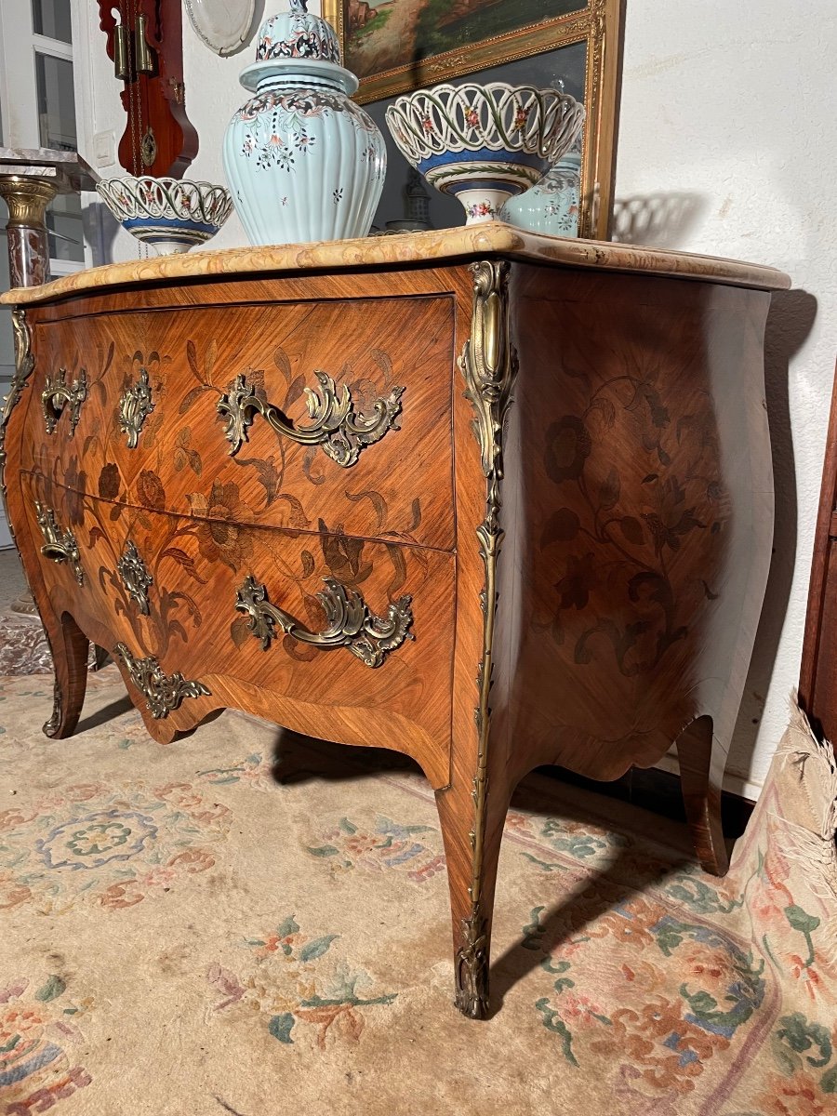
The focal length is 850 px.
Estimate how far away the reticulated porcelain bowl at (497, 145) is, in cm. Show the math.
Endpoints: (385, 121), (583, 121)
Real span ≈ 25.0 cm
Span in pixels = 583 − 385 = 198 px
Depth = focal length × real span ÷ span in pixels = 850 × 25.0 ÷ 198 = 107.3 cm
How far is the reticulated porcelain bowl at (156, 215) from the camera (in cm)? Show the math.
Endpoints: (99, 195), (232, 202)
Real span ≈ 22.5 cm
Span in pixels = √((232 − 99)² + (202 − 195)²) = 133 px
Depth = focal length × real span ÷ span in pixels = 850 × 22.5 ÷ 133 = 143.8 cm
